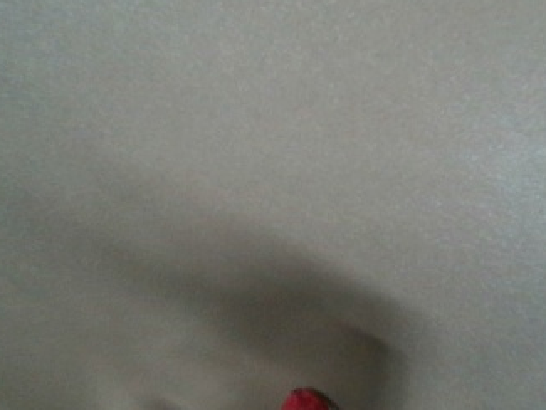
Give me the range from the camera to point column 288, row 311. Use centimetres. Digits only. 16.2
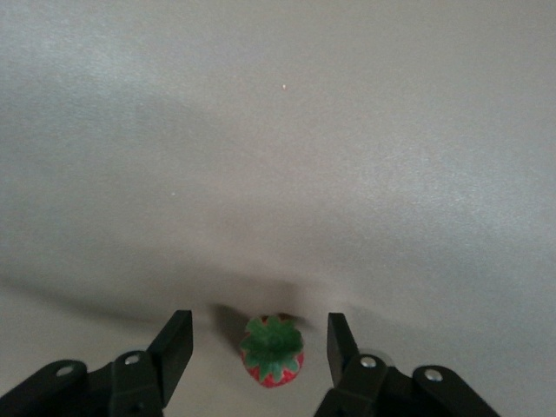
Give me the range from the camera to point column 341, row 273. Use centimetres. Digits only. 17.2
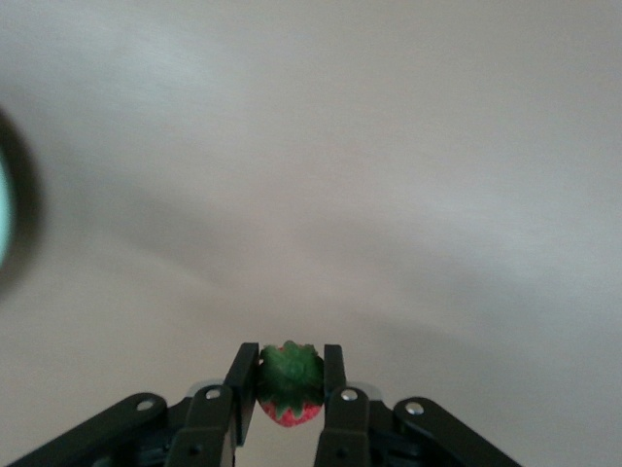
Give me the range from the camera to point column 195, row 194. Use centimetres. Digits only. 28.2
